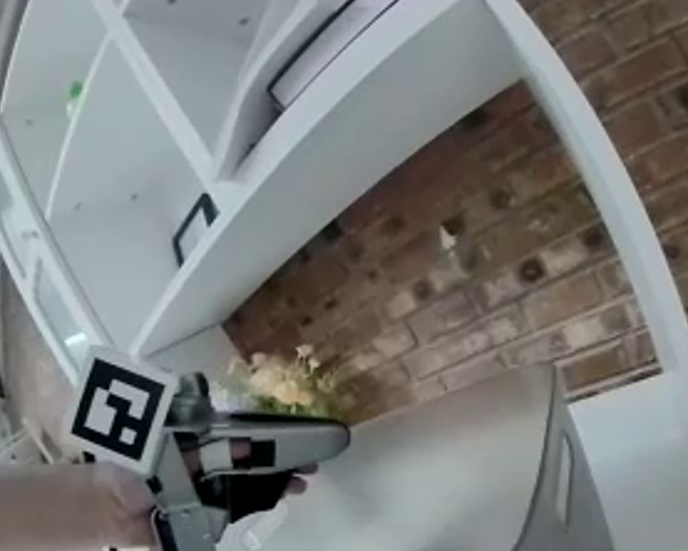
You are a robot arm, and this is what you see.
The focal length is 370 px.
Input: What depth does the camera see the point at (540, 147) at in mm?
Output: 504 millimeters
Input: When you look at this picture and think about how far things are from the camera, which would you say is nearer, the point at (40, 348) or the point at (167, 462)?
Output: The point at (167, 462)
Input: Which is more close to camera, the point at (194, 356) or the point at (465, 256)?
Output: The point at (465, 256)
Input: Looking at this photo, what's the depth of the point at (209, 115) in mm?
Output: 427 millimeters
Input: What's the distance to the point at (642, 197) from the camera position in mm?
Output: 441 millimeters
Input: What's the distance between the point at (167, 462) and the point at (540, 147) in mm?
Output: 567 millimeters
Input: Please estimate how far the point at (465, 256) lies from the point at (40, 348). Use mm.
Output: 2291 millimeters
